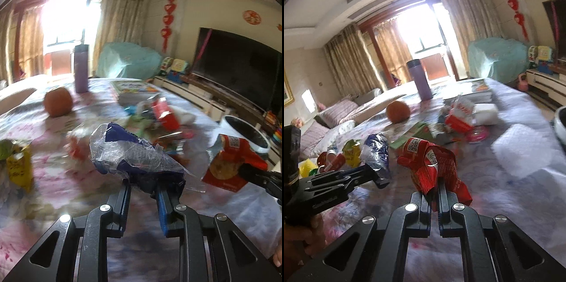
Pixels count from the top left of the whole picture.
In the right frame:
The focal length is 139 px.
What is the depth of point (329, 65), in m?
2.084
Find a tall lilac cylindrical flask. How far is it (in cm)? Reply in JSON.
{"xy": [421, 80], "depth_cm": 55.7}
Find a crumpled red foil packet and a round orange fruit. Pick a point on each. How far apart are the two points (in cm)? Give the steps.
Crumpled red foil packet: at (431, 167), depth ≈ 11.3 cm
Round orange fruit: at (398, 112), depth ≈ 47.6 cm
Gap across the image ≈ 18.0 cm
Depth gap = 47.6 - 11.3 = 36.3 cm
Straight-line distance = √(gap across the image² + depth gap²) = √(18.0² + 36.3²) = 40.5 cm
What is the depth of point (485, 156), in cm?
20.9
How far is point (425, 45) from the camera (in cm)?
316.6
